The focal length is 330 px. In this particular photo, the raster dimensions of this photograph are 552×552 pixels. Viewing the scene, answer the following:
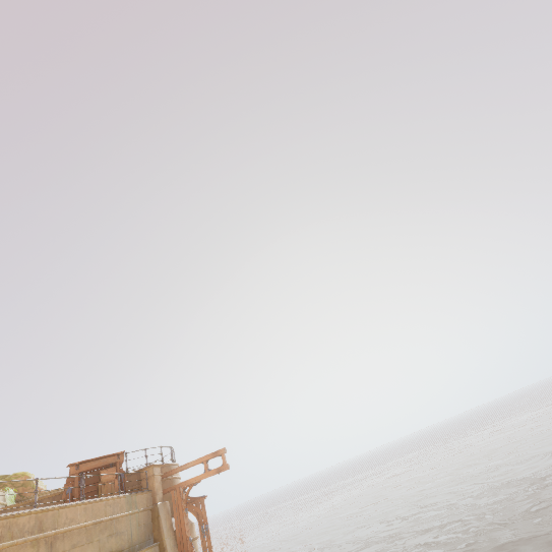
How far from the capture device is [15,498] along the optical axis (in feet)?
60.6

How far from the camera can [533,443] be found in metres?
40.5

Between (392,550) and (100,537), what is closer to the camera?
(100,537)

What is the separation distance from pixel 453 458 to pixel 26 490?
6355 centimetres

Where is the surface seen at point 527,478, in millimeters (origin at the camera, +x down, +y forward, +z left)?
(17535, 26769, -21718)

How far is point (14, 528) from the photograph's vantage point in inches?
380

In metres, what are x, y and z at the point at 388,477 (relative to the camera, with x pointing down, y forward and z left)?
(45.23, 71.06, -25.53)

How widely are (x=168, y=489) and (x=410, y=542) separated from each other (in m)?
18.8

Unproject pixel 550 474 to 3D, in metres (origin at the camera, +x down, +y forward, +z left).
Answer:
(16.22, 25.17, -22.40)

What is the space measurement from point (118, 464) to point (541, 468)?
3469 cm

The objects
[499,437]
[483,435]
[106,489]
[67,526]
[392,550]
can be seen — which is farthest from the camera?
[483,435]

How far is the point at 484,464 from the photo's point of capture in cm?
4068

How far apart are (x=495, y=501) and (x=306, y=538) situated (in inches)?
1057

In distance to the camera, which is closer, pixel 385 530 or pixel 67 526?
pixel 67 526

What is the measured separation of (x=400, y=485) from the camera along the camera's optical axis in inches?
2069

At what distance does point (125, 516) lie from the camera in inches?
546

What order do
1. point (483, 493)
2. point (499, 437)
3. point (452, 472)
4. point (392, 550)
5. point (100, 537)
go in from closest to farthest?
point (100, 537) → point (392, 550) → point (483, 493) → point (452, 472) → point (499, 437)

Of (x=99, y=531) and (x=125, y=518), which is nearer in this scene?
(x=99, y=531)

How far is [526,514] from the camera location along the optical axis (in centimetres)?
1935

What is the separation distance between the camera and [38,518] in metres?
10.4

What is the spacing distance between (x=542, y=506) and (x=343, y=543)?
1926cm

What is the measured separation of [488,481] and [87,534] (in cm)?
3580

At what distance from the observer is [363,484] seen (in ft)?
258
